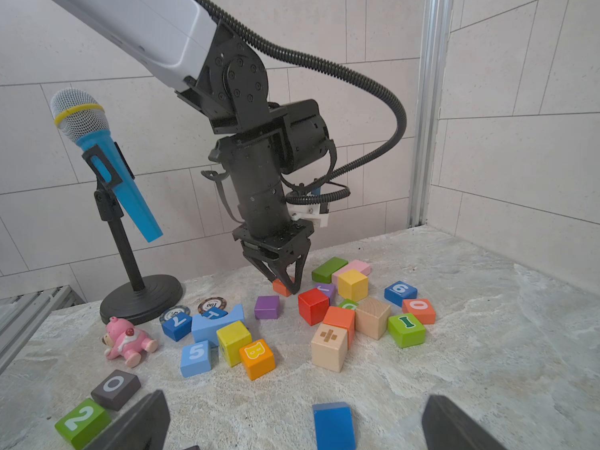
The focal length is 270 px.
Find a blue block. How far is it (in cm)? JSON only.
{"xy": [333, 429], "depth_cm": 21.9}
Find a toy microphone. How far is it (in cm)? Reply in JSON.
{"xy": [96, 136], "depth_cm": 32.5}
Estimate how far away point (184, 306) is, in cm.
41.4
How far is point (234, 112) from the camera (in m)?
0.245
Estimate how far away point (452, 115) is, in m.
0.519
